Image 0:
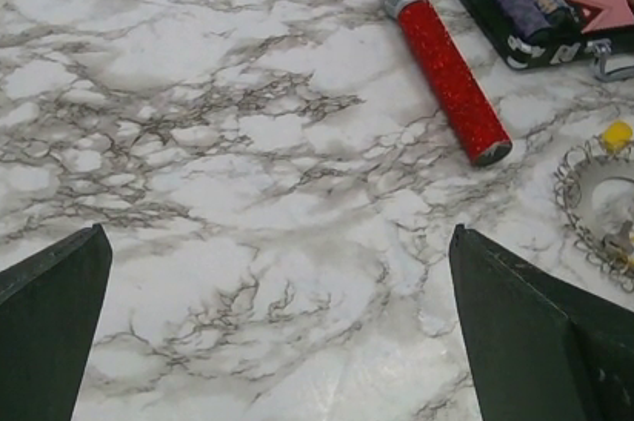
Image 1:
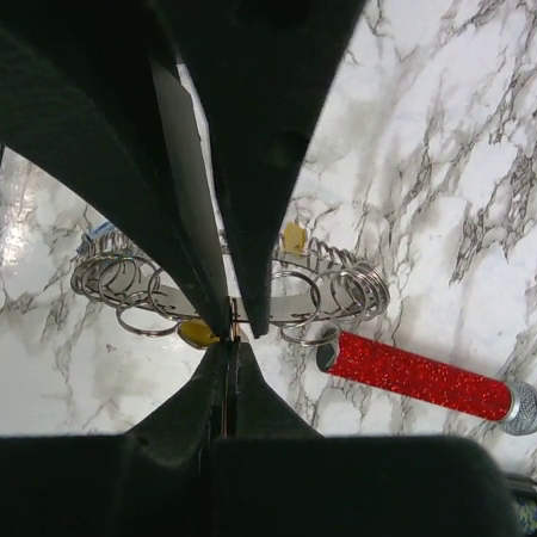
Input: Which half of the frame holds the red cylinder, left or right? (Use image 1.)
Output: Right.
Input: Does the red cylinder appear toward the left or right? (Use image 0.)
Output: Right.
